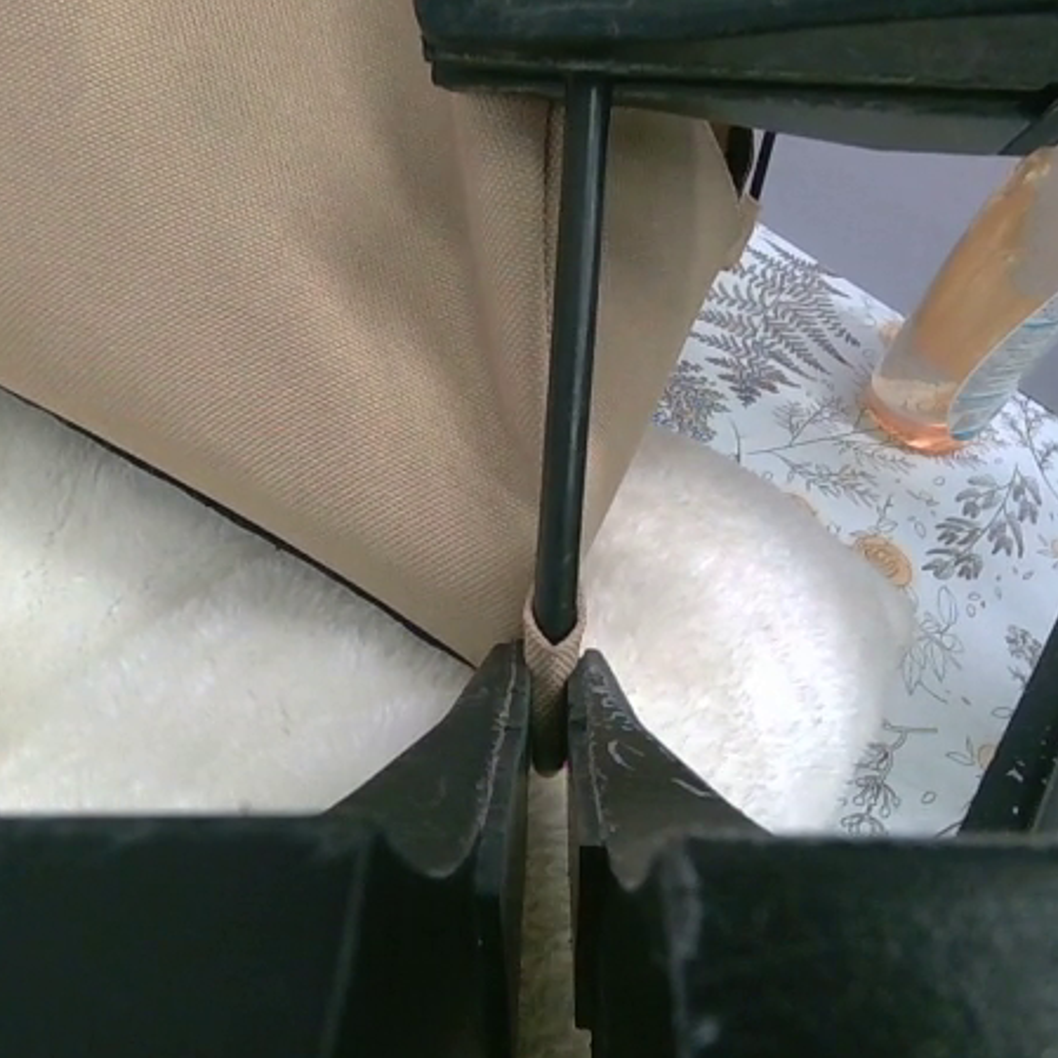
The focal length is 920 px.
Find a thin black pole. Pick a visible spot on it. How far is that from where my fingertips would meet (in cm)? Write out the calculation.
Where the fingertips would meet: at (545, 672), depth ≈ 14.9 cm
Thin black pole: at (587, 102), depth ≈ 11.7 cm
Forward = object depth - fingertip depth = 11.7 - 14.9 = -3.2 cm
Right of the fingertips ≈ 0.6 cm
Down from the fingertips ≈ -7.7 cm
Total distance = √(forward² + right² + down²) = √((-3.2)² + 0.6² + (-7.7)²) = 8.4 cm
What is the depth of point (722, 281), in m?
0.478
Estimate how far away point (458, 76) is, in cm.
11.8
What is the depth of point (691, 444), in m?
0.248
